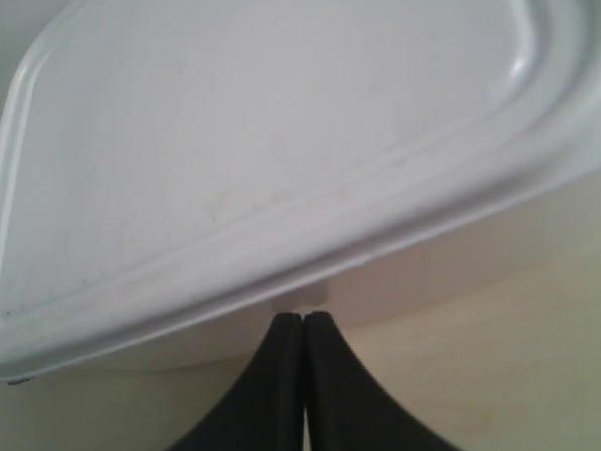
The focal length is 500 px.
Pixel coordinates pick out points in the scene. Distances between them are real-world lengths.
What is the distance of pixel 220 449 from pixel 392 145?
0.06 m

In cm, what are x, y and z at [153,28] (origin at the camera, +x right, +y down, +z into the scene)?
(-4.5, -6.1, 15.2)

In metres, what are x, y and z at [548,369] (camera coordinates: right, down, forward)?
(0.057, 0.033, 0.118)

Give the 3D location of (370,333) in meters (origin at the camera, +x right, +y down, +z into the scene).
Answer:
(0.020, 0.031, 0.146)

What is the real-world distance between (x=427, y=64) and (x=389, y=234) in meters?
0.03

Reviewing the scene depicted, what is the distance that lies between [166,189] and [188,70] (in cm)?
3.5

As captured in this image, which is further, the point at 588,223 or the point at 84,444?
the point at 84,444

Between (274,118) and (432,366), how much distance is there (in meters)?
0.08

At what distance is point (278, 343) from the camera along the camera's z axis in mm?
99

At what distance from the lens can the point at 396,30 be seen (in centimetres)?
9.5

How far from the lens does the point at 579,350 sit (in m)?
0.12

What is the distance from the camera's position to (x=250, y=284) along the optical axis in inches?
3.87

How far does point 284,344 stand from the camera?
0.324 ft

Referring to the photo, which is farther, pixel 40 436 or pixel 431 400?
pixel 40 436

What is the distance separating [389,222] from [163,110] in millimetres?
78

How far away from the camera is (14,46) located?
0.21 metres

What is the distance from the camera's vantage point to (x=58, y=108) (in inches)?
6.83

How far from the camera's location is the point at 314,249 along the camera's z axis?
0.09 metres

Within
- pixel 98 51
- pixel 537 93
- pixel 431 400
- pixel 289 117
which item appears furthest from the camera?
pixel 98 51

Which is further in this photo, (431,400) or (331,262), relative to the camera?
(431,400)

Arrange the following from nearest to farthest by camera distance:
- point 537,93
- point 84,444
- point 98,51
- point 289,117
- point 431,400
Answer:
point 537,93, point 289,117, point 431,400, point 98,51, point 84,444

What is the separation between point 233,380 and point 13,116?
0.436 ft

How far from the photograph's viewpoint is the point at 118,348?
0.392 ft
